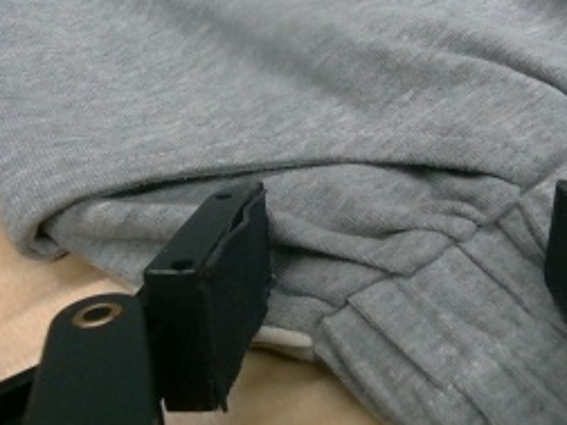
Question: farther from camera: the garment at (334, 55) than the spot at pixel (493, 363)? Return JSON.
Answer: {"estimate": true}

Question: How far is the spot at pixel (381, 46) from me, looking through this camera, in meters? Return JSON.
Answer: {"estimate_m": 0.113}

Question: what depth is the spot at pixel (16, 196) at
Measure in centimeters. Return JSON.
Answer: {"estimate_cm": 10.2}

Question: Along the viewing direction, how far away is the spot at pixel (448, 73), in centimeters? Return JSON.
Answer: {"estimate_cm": 11.0}

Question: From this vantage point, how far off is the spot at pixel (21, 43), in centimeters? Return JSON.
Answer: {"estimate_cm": 12.9}

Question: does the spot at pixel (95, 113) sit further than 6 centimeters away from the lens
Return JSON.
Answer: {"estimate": true}

